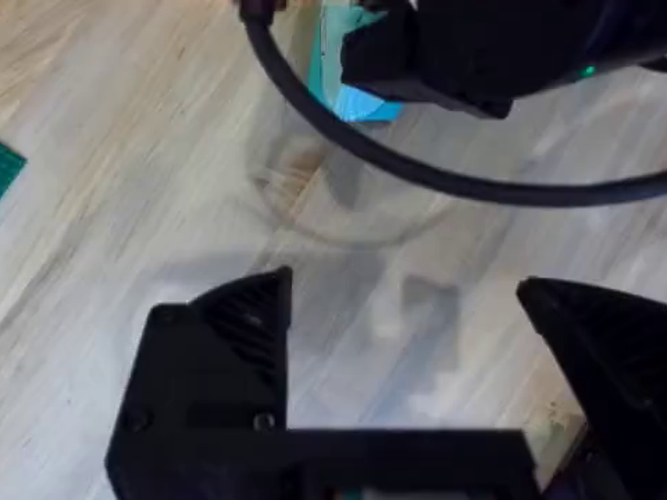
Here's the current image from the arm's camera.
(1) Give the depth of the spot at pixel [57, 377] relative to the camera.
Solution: 373 mm or so.
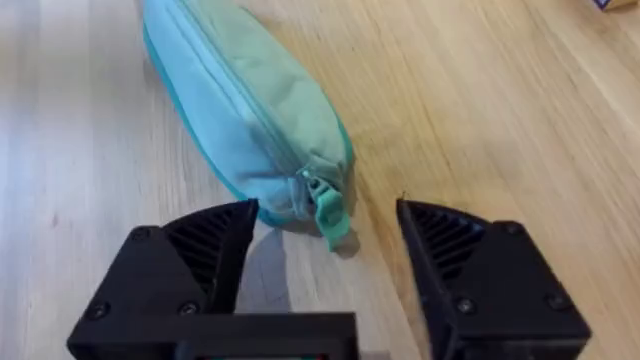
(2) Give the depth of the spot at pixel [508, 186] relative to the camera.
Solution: 237 mm or so.
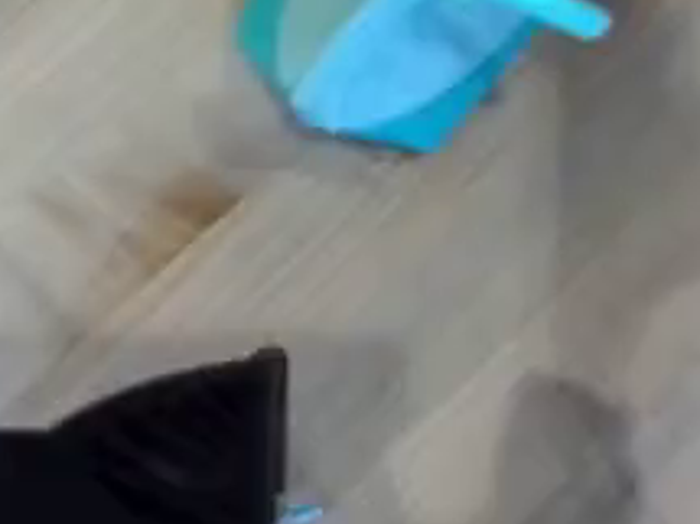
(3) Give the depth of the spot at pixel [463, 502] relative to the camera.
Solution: 377 mm or so.
